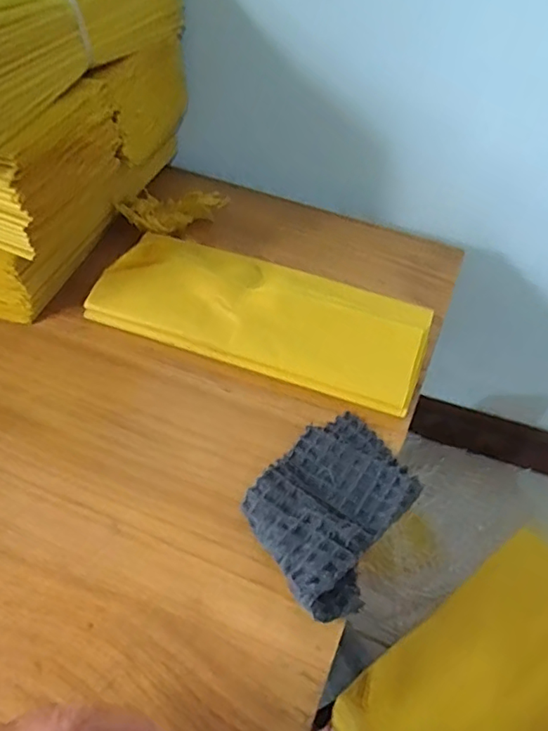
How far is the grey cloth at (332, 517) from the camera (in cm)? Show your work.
Endpoints: (295, 600), (417, 478)
True size ≈ 13.3 cm
Size in the image = √((417 - 295)² + (600 - 478)²) = 173 px
Focal length ≈ 550 px
Depth = focal length · true size / size in the image = 550 · 13.3 / 173 = 42.3 cm
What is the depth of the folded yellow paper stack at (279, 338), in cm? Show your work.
Endpoints: (103, 272), (420, 364)
True size ≈ 32.2 cm
Size in the image = √((420 - 103)² + (364 - 272)²) = 330 px
Depth = focal length · true size / size in the image = 550 · 32.2 / 330 = 53.7 cm
